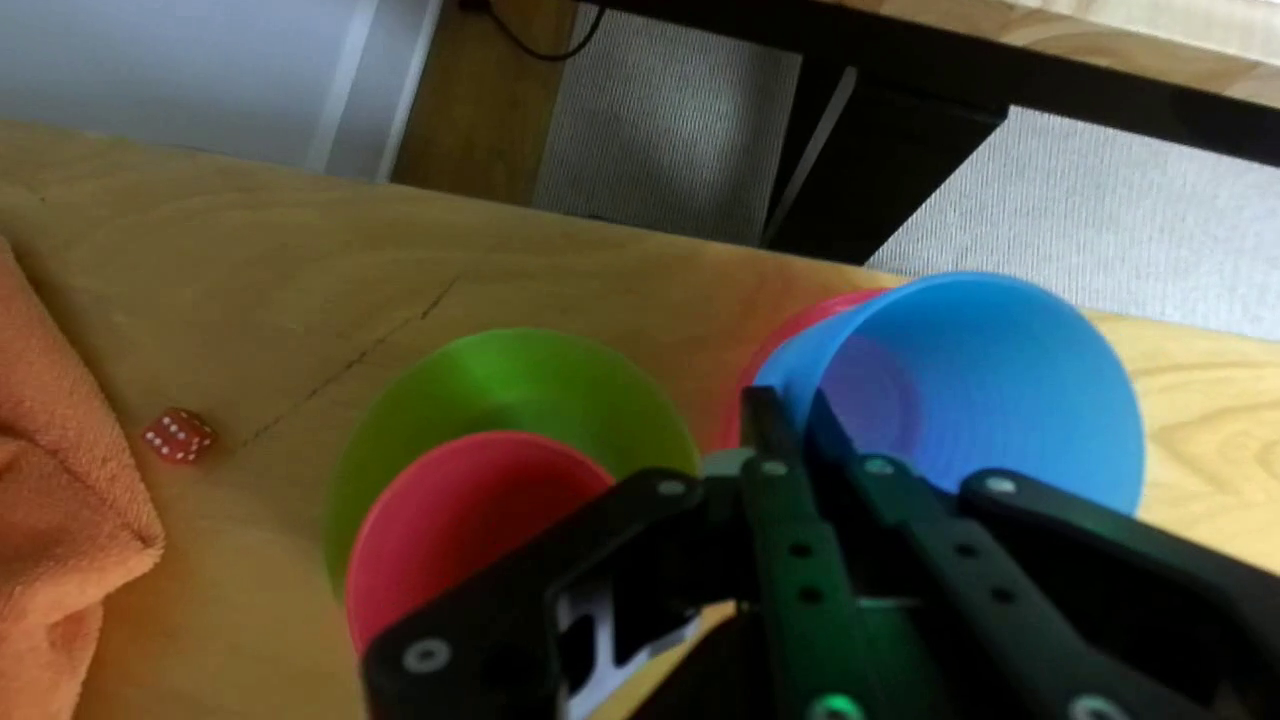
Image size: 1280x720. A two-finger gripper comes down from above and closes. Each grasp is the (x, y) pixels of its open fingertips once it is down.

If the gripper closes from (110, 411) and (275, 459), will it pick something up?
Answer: No

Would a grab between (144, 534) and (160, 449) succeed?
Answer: No

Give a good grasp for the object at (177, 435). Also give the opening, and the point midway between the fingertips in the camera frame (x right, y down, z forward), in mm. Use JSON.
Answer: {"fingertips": [[154, 402], [220, 473]], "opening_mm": 38, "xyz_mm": [-171, 28, 274]}

